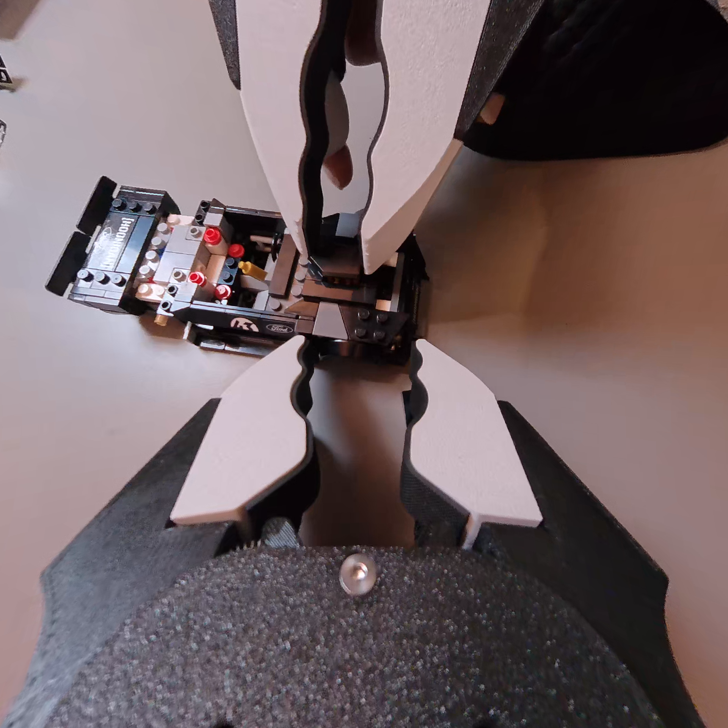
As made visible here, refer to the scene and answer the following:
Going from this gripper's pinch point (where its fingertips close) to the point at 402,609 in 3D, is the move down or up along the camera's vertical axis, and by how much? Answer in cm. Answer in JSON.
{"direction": "down", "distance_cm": 4.6}

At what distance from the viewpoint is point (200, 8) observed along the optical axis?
9.32 inches

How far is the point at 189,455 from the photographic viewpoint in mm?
73

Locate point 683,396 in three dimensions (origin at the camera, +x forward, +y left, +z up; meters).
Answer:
(0.146, -0.153, -0.015)

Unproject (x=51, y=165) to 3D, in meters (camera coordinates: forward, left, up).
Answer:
(0.195, 0.199, 0.127)

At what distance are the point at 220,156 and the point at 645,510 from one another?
296mm

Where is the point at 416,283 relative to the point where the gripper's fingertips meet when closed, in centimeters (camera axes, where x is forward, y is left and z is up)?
(1.2, -2.8, 3.2)

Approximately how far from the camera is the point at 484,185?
7.23 inches

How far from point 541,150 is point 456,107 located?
5.40 inches

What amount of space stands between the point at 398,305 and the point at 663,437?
0.449ft

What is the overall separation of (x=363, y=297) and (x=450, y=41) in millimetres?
80

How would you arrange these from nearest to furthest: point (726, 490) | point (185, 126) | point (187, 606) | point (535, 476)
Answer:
point (187, 606)
point (535, 476)
point (726, 490)
point (185, 126)

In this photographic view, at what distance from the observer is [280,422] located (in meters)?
0.083

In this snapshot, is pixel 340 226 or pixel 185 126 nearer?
pixel 340 226

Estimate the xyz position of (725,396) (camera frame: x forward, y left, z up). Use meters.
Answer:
(0.145, -0.172, -0.015)

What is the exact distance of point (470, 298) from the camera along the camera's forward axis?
0.535ft

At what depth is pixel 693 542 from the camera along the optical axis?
128 mm

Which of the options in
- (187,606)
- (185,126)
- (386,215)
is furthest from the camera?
(185,126)

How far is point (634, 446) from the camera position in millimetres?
140

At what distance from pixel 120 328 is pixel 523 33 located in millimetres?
199

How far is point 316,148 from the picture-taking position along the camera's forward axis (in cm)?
10.5

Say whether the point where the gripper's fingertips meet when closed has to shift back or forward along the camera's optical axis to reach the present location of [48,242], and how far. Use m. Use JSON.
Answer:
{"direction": "forward", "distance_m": 0.035}

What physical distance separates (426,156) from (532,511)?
0.100 m

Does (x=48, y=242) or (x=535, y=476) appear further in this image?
(x=48, y=242)

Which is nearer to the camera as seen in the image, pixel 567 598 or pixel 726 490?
pixel 567 598

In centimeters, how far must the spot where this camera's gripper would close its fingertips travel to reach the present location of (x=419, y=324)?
3.6

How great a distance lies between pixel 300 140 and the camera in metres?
0.101
